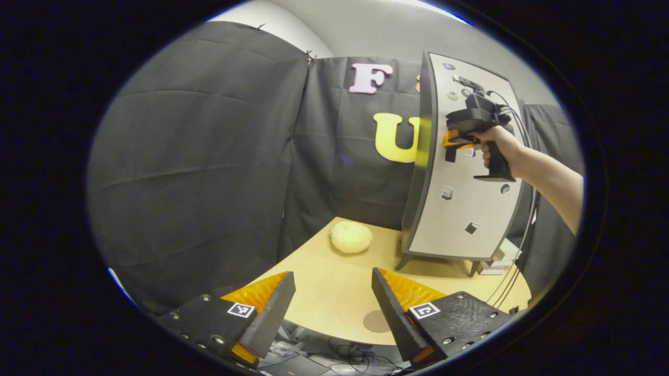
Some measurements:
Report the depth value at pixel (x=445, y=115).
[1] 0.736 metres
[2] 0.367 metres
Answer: 2
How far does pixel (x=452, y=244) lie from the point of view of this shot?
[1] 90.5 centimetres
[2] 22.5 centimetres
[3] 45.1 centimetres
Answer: 3
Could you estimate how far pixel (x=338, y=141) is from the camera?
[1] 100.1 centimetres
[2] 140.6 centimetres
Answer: 1
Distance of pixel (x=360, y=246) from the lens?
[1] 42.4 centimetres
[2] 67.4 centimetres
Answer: 2
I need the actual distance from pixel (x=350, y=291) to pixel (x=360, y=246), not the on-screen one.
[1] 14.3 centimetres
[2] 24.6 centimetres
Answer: 2
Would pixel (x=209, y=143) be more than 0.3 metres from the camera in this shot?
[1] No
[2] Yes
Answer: 2
